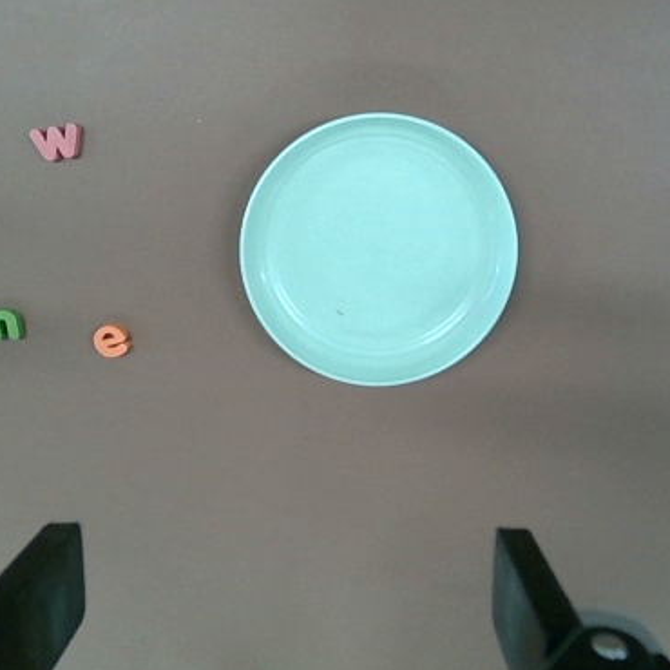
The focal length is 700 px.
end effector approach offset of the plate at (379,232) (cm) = 36
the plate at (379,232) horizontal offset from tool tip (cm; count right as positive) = +4
